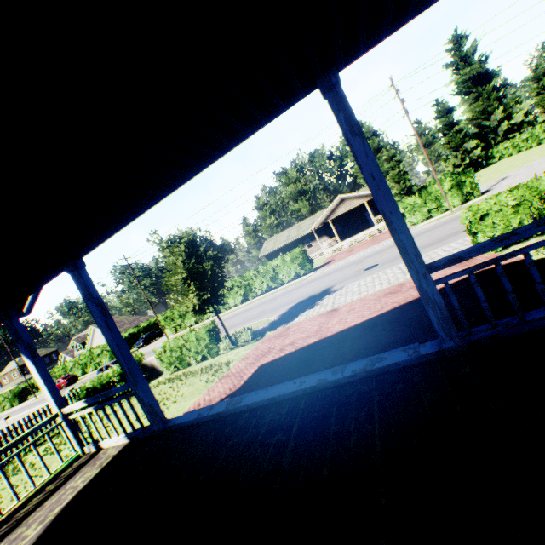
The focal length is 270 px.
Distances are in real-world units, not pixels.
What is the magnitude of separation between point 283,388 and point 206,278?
941cm

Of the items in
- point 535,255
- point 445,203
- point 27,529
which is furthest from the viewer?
point 445,203

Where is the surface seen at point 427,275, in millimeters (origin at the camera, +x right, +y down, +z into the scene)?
(1756, 34, 3096)

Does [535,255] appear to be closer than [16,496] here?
No

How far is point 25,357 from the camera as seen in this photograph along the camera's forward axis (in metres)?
5.81

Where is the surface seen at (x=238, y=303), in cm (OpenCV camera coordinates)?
(-414, 373, 3269)

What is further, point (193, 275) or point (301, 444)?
point (193, 275)

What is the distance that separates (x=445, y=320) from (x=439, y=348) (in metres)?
0.39

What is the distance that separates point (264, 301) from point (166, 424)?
2115cm

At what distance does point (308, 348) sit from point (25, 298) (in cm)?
708

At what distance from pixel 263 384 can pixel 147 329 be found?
56.2 metres

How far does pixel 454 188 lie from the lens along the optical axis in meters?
23.8

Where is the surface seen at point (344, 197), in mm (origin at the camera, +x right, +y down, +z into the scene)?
(9382, -9716, 35531)

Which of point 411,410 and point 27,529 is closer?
point 411,410

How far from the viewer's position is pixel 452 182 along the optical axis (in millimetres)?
23891

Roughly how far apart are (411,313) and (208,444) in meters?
5.96

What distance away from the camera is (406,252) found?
311cm

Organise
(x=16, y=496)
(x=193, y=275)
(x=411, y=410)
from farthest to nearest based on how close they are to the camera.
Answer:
(x=193, y=275) → (x=16, y=496) → (x=411, y=410)

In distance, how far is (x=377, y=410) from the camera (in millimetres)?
2918

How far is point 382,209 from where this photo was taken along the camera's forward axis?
3096 millimetres

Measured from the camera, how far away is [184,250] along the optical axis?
42.2ft

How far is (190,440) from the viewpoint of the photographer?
4.23m

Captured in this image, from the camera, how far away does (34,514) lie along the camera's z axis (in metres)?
4.37
